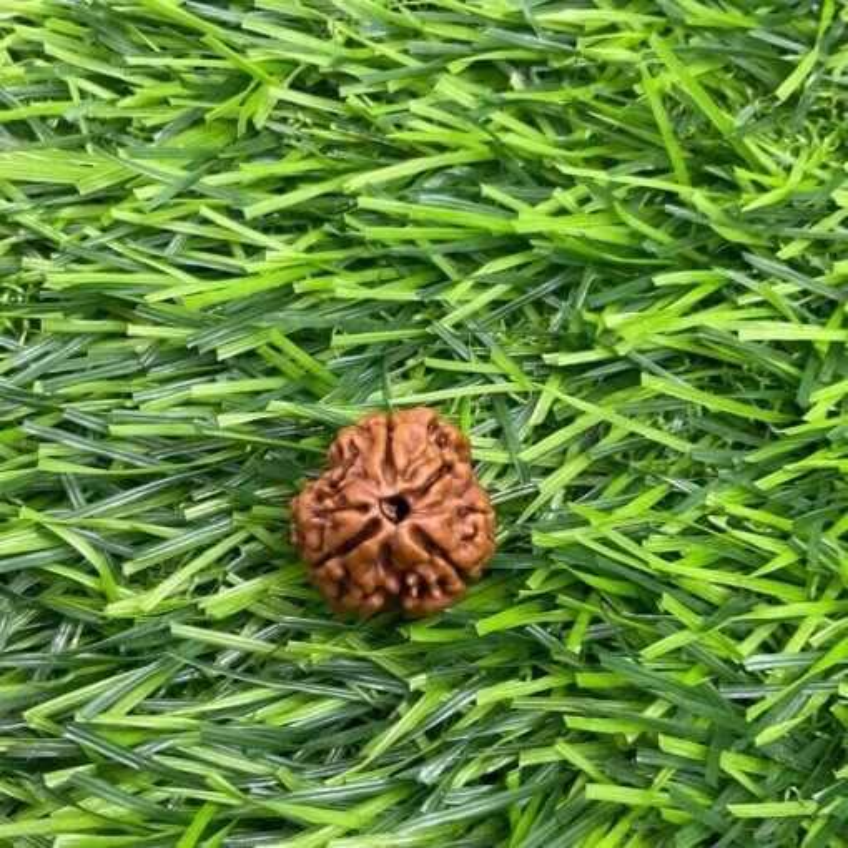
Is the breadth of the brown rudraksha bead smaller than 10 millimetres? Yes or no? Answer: no
